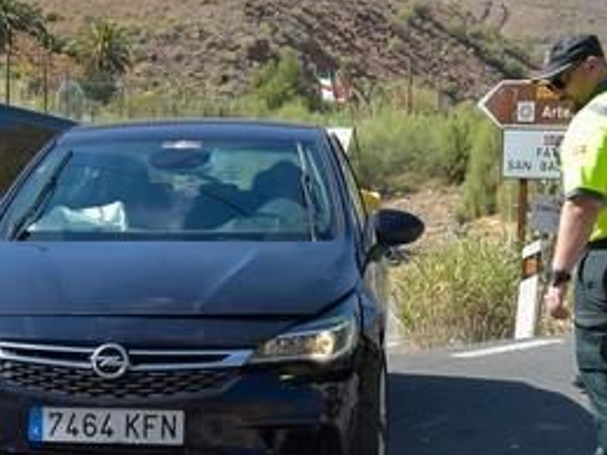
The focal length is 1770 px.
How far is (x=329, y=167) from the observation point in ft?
26.7

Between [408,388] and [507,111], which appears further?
[507,111]

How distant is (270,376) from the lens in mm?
6174

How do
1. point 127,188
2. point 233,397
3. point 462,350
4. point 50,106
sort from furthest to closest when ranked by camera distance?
1. point 50,106
2. point 462,350
3. point 127,188
4. point 233,397

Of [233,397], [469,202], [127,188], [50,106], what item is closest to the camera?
[233,397]

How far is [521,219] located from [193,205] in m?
6.60

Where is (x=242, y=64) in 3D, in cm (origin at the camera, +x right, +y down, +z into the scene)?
(-262, -696, 7607)

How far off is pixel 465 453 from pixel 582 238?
6.35 feet

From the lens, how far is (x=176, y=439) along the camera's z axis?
6.02 metres

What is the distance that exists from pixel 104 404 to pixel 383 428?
4.62 ft

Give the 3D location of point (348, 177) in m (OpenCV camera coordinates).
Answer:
(0.21, -0.23, 8.33)

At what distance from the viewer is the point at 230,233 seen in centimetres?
747

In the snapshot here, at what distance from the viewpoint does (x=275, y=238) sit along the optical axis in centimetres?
744

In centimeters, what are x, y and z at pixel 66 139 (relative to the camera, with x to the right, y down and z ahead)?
(-113, -42, 845)

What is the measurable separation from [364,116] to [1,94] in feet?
36.1

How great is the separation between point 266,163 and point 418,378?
2780 mm

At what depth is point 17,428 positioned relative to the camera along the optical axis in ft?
20.1

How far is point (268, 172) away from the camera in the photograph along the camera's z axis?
314 inches

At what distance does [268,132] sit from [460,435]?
1726 millimetres

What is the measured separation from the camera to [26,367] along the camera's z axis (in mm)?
6172

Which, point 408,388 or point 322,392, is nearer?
point 322,392

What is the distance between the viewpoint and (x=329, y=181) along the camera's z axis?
7943 mm

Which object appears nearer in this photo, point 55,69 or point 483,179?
point 483,179
